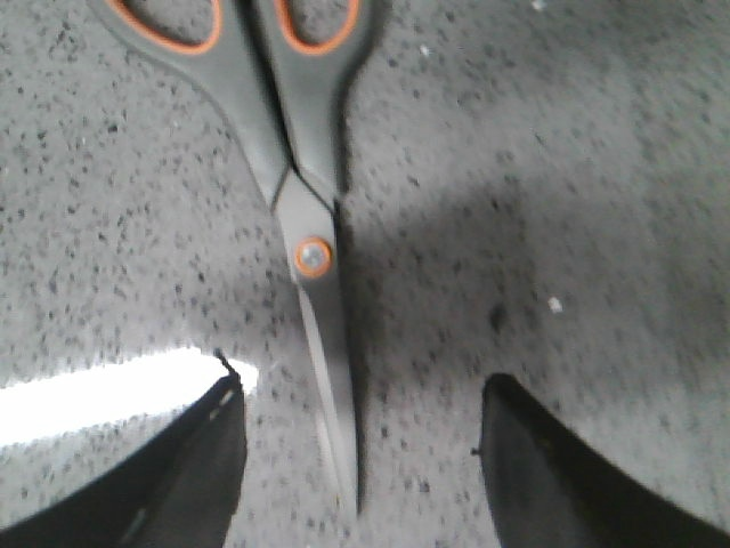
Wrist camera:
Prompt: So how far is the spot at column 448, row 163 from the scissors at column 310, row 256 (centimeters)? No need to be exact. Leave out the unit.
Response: 5

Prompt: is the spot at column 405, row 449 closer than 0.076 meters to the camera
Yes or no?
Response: no

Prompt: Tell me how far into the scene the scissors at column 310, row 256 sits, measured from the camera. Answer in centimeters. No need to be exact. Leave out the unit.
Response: 16

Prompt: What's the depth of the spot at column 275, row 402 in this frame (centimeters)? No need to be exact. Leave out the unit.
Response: 17

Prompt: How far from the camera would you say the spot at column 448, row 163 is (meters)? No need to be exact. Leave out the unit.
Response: 0.17

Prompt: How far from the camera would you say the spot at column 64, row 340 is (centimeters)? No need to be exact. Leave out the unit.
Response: 17

